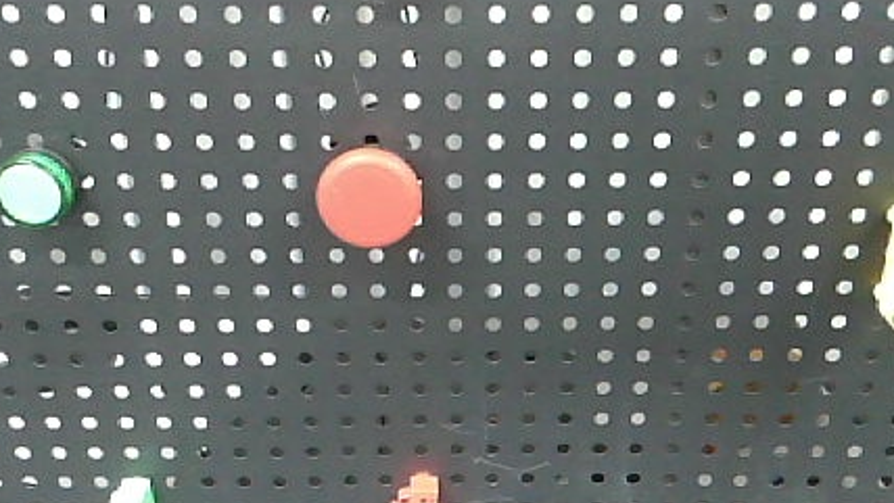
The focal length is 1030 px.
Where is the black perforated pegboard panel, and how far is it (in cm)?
(276, 293), 41.7 cm
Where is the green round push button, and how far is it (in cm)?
(34, 188), 38.7 cm
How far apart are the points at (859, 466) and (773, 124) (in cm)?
16.6
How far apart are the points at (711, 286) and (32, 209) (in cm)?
26.7
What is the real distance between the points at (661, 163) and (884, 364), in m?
0.137
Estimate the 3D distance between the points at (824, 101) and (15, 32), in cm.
29.9
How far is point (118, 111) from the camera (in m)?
0.386
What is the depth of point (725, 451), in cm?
45.3
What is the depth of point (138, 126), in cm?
38.7
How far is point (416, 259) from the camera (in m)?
0.413
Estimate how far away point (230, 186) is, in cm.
39.5
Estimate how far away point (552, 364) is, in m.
0.435
